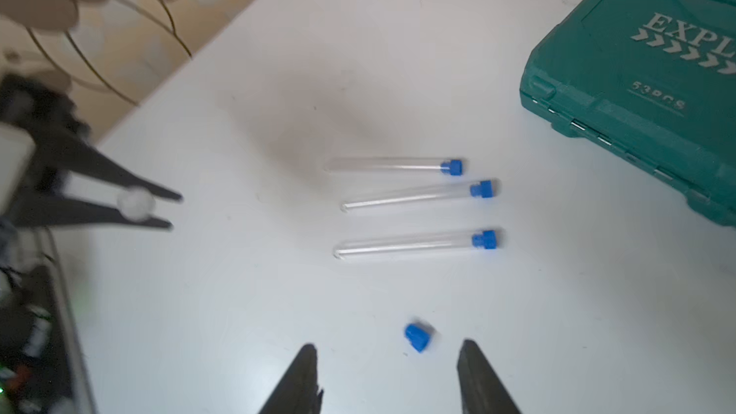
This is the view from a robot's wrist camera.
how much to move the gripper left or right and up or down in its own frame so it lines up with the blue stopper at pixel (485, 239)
9.8 cm to the right, then 10.3 cm down.
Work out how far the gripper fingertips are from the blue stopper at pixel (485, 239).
24.1 cm.
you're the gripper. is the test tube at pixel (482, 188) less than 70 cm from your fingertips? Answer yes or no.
Yes.
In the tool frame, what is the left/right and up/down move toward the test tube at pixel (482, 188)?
10.2 cm to the right, then 7.4 cm down.
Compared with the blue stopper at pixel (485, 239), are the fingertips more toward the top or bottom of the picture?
Bottom.
